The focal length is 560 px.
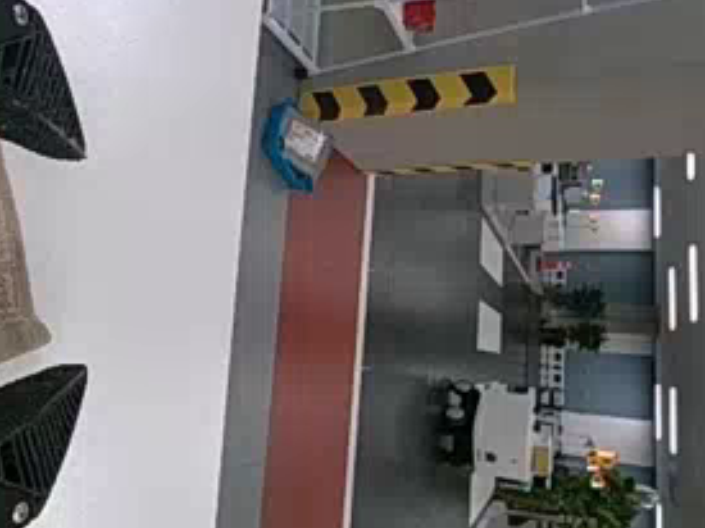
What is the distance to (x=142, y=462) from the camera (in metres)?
0.280

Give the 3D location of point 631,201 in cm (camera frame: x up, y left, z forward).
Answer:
(145.4, -638.9, 1357.7)

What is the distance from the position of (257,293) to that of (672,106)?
60.05 inches

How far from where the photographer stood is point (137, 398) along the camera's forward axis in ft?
0.913

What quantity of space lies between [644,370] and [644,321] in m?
1.129

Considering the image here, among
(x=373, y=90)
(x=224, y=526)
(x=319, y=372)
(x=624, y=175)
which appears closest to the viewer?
(x=224, y=526)

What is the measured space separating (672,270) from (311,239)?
10636mm

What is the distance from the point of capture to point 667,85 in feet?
6.012

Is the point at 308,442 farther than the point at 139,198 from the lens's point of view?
Yes

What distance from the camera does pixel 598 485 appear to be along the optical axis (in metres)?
7.968

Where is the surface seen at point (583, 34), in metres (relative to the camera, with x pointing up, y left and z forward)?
(0.721, -0.717, 1.822)

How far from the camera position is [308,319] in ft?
7.658

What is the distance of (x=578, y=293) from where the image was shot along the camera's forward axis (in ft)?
46.215

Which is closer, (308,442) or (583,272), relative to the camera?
(308,442)

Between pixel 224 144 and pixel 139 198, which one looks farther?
pixel 224 144

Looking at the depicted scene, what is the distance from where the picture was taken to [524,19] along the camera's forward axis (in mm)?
1913

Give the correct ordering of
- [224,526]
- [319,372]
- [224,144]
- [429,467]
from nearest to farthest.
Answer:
[224,144] → [224,526] → [319,372] → [429,467]

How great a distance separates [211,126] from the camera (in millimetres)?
336

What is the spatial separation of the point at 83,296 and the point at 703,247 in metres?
10.243

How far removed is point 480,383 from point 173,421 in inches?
263.66

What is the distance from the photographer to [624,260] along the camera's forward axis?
1372.7 cm

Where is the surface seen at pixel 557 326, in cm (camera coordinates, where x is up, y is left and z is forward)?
(-153.3, -494.2, 1420.6)
